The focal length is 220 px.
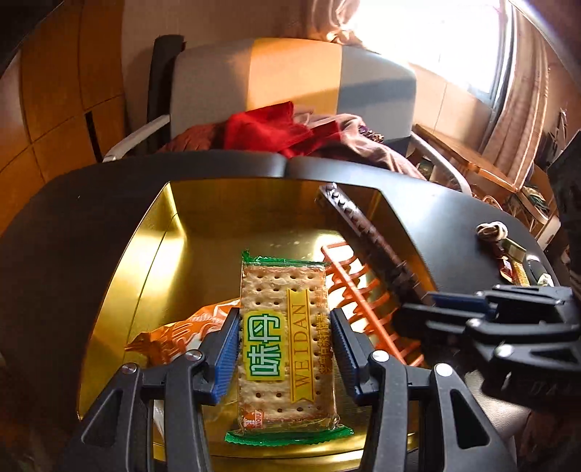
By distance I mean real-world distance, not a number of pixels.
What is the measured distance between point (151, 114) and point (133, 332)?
1.154 meters

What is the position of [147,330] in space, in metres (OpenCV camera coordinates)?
(-0.127, 0.072, 0.168)

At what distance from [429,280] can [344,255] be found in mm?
85

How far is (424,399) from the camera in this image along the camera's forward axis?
61mm

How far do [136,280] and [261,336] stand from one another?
155mm

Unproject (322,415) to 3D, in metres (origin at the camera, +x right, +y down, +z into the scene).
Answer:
(0.017, 0.074, 0.081)

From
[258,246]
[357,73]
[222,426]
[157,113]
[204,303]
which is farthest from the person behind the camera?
[157,113]

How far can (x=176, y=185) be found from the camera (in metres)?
0.242

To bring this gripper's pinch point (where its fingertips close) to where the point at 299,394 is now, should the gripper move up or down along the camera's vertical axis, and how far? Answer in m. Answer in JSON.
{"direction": "down", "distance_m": 0.029}

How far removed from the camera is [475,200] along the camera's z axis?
0.438 m

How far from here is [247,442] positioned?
75 mm

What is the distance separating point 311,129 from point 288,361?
639 mm

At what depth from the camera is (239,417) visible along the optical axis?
80 millimetres

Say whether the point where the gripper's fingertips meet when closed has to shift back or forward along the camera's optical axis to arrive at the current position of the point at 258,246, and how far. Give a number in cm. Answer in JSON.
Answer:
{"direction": "forward", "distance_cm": 12.0}

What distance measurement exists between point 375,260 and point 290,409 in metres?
0.091

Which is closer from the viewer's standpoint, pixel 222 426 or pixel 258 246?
pixel 222 426

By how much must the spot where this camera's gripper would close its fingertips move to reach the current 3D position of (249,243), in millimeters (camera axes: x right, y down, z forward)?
(-41, -45, 123)

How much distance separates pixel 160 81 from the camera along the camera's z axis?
72.0 centimetres

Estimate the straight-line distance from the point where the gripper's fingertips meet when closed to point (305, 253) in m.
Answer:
0.124

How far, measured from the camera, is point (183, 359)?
0.238 ft

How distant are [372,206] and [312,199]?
8.1 centimetres

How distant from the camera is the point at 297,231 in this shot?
27.1 centimetres

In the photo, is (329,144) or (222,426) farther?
(329,144)

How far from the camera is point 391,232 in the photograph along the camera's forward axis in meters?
0.232

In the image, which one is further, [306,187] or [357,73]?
[357,73]

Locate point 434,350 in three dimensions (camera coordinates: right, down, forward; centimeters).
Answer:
(7.8, 5.1, 9.0)

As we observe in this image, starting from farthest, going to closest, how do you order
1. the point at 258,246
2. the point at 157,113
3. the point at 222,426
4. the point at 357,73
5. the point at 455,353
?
1. the point at 157,113
2. the point at 357,73
3. the point at 258,246
4. the point at 222,426
5. the point at 455,353
